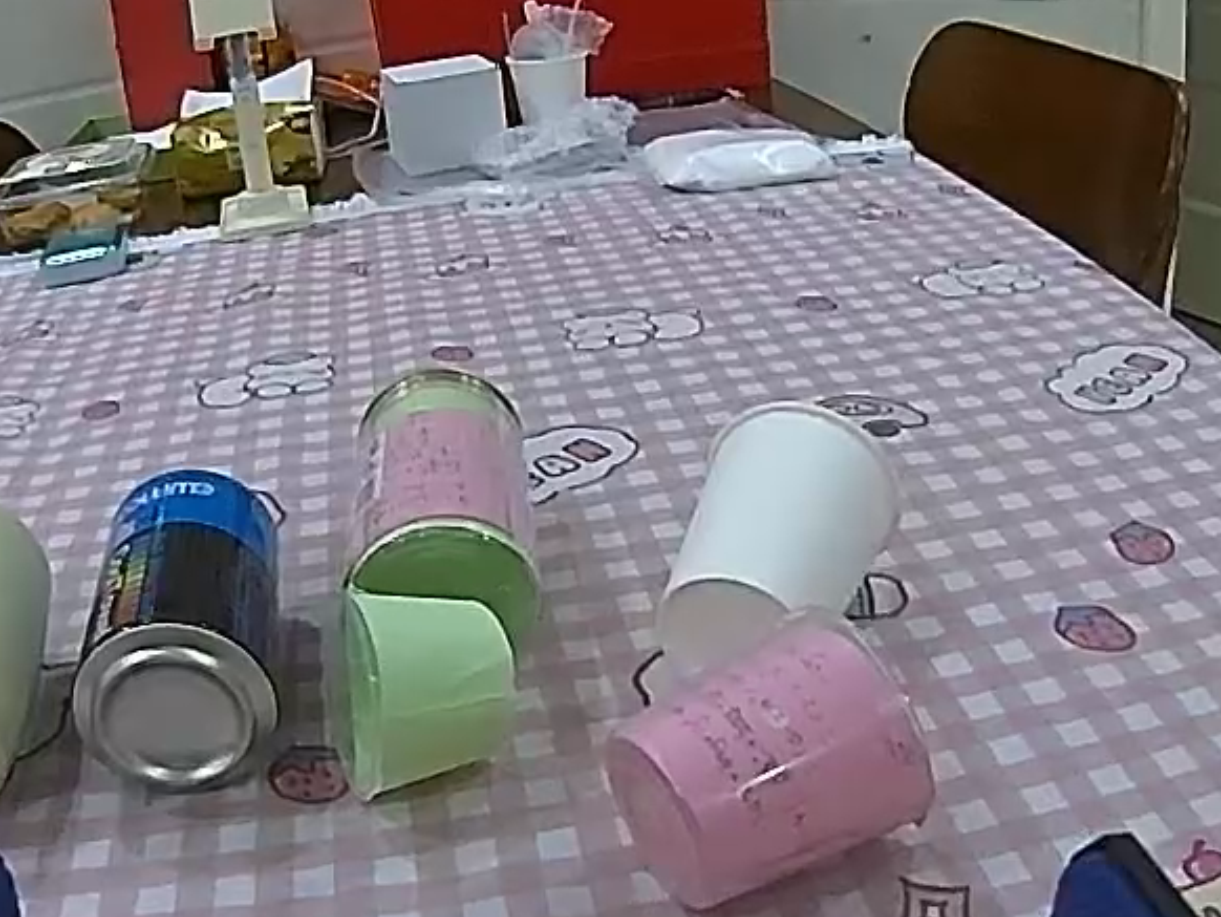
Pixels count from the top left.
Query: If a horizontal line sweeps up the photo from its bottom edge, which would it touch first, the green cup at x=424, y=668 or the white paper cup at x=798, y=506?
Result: the green cup
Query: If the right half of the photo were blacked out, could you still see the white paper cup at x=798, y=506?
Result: no
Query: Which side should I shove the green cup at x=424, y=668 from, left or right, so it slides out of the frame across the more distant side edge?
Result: left
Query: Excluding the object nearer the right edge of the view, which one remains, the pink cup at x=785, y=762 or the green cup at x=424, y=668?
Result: the green cup
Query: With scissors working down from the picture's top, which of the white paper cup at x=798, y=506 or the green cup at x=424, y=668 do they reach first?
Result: the white paper cup
